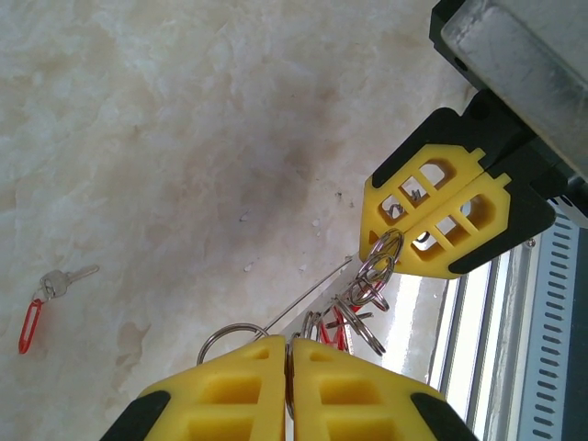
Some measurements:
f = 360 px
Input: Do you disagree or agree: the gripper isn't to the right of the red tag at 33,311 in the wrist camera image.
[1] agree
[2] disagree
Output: [2]
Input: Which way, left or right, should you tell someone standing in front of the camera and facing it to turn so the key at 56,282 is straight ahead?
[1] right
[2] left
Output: [1]
